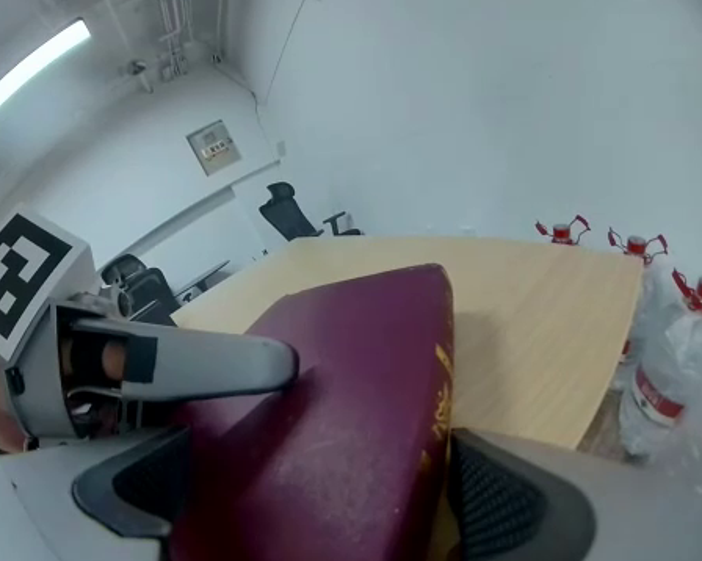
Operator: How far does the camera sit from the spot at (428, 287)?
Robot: 13.7 cm
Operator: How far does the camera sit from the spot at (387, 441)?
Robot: 6.5 cm
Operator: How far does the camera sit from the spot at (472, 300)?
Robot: 18.7 cm
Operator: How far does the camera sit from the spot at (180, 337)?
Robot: 8.1 cm
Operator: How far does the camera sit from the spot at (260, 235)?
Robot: 274.2 cm
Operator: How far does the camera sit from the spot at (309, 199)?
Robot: 272.6 cm
